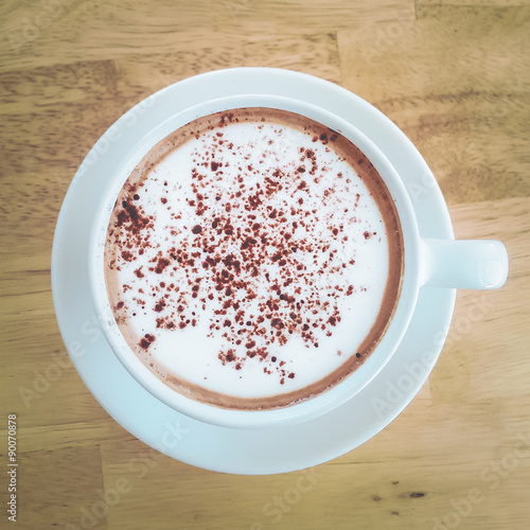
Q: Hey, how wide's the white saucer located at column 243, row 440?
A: 0.144 meters
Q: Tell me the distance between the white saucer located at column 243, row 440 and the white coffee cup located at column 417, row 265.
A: 0.093 meters
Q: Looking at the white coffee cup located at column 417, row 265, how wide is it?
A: 0.102 meters
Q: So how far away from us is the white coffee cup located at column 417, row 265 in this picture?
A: 0.236 meters
